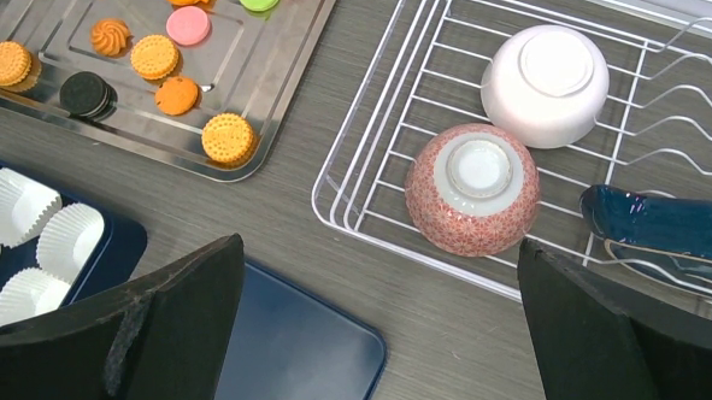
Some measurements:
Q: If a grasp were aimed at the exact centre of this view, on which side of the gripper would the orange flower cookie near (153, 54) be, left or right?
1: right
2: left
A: 2
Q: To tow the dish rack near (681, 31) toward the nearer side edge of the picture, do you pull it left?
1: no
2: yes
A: 1
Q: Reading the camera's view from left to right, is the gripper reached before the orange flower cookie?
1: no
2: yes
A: 1
